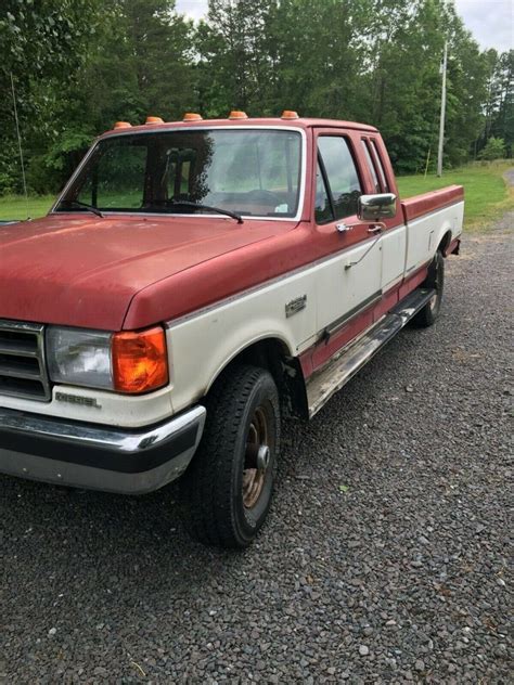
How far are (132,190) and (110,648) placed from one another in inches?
107

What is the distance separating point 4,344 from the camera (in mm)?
2266

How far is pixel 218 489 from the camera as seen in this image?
99.1 inches

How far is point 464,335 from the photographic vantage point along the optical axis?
6129 mm

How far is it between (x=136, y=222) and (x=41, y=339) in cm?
141

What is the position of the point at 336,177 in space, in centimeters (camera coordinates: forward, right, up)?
(393, 54, 111)

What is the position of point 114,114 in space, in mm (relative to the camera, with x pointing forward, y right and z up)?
(42062, -10300, 16488)

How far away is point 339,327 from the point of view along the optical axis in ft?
12.3

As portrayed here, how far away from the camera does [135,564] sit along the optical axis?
270 cm

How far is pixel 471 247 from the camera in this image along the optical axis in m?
11.6

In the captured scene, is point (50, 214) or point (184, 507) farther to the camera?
point (50, 214)

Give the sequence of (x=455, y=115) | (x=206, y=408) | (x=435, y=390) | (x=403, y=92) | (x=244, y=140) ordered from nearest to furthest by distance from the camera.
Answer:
1. (x=206, y=408)
2. (x=244, y=140)
3. (x=435, y=390)
4. (x=403, y=92)
5. (x=455, y=115)

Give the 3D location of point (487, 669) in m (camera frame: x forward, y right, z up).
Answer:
(2.15, 0.85, -1.21)

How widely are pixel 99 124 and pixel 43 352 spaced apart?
44.8 metres

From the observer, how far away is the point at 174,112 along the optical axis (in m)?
42.3

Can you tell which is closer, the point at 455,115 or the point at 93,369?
the point at 93,369

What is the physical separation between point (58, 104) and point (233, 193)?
25.7ft

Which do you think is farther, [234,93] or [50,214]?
[234,93]

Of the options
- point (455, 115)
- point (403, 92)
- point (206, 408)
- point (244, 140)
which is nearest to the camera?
point (206, 408)

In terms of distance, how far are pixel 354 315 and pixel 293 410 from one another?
1.03m

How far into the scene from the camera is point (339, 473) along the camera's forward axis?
347 cm

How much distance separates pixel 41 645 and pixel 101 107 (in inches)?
1717

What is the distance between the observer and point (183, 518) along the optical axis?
3.02m
